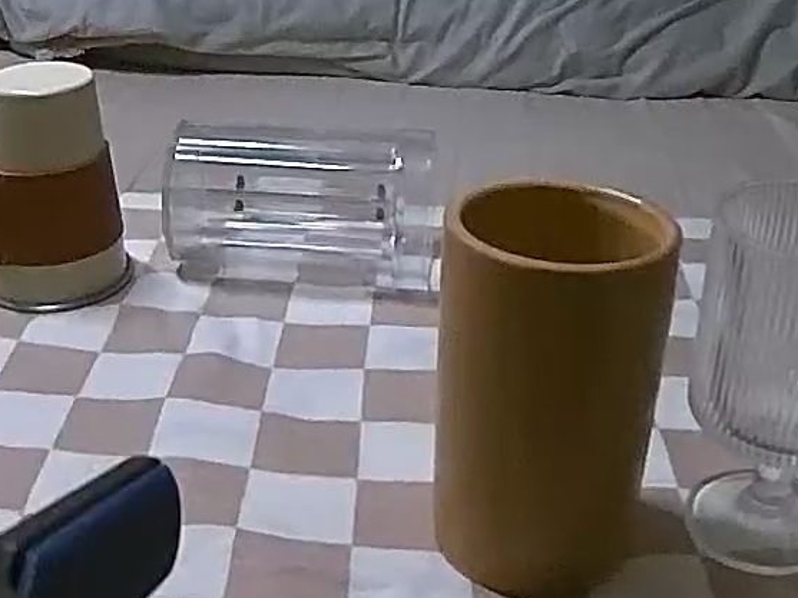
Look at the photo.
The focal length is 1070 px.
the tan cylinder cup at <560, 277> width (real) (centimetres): 6.5
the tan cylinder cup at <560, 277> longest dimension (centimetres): 13.4
